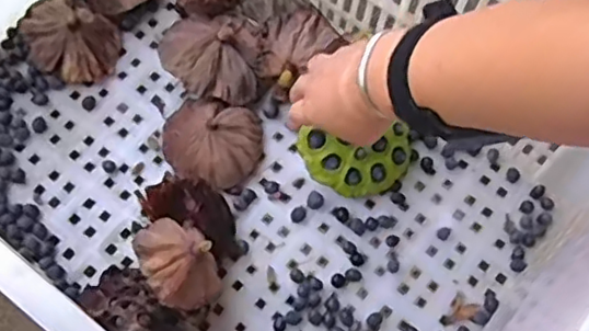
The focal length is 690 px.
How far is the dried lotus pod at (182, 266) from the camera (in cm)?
56.5
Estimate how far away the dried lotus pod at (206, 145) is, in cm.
66.1
